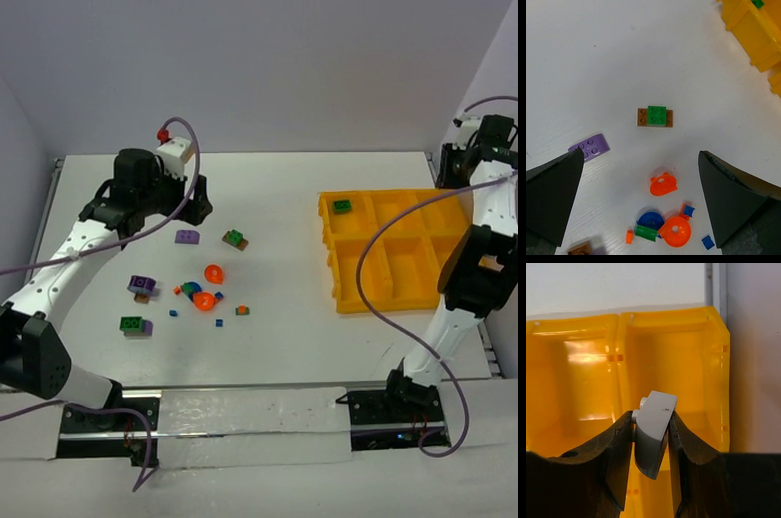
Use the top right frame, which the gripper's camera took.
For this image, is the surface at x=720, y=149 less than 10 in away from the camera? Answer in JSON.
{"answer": false}
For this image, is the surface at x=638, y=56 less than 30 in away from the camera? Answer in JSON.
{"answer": true}
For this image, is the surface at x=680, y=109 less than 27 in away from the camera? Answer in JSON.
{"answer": true}
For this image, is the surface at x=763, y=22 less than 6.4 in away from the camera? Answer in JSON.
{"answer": false}
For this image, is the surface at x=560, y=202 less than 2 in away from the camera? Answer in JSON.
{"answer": false}
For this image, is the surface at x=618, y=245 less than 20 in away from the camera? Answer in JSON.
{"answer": true}
